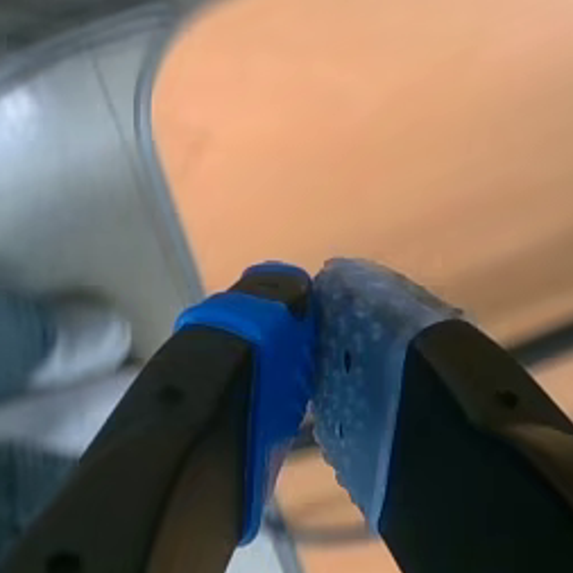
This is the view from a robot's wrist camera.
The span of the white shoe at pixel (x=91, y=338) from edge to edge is 9 cm.
